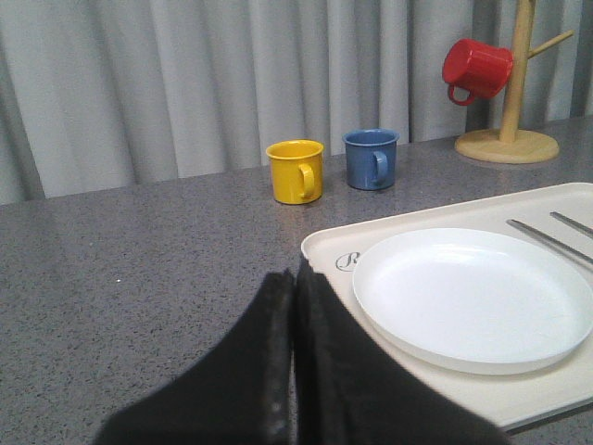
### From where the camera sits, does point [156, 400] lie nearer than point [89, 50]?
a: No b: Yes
b

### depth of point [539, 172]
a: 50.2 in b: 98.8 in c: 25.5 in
c

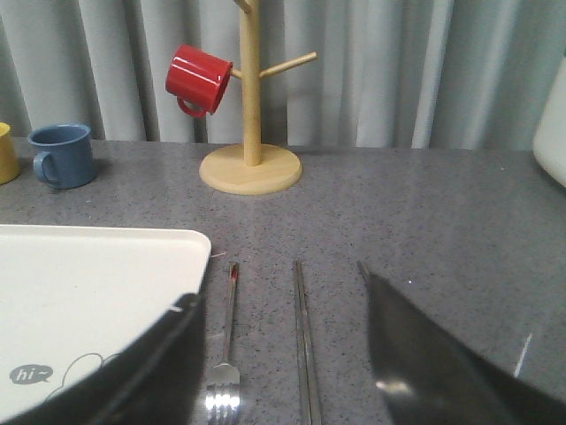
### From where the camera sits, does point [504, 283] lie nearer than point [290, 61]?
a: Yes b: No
a

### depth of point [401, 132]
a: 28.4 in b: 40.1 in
a

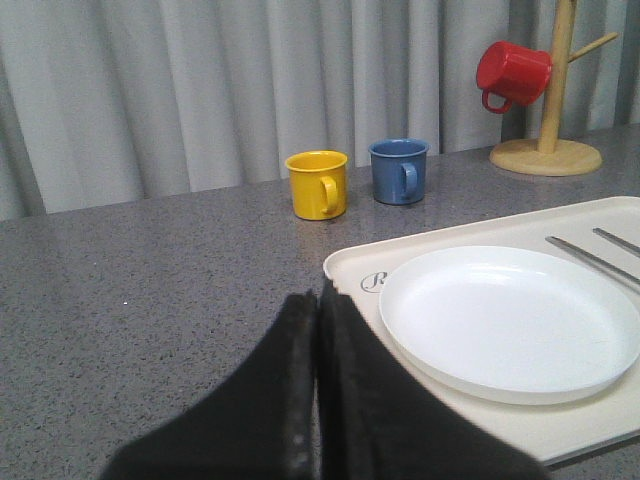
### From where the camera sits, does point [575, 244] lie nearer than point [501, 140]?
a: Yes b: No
a

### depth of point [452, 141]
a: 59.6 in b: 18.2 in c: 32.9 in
c

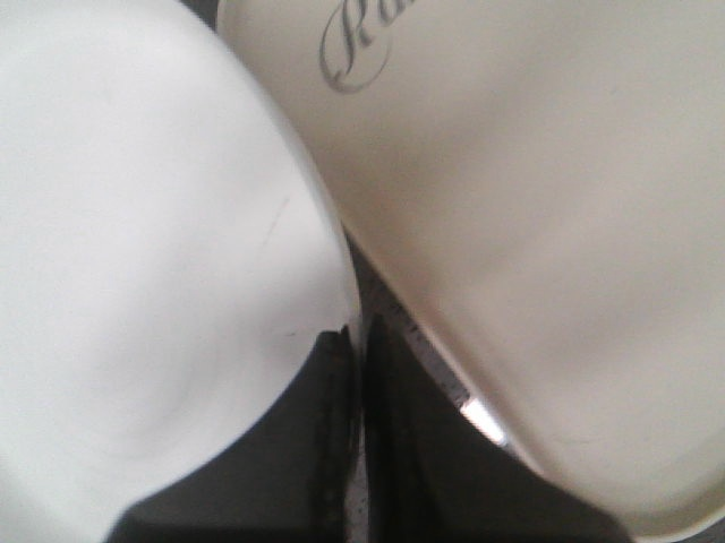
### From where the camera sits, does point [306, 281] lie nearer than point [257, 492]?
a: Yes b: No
b

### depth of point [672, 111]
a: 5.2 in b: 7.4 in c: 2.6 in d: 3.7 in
b

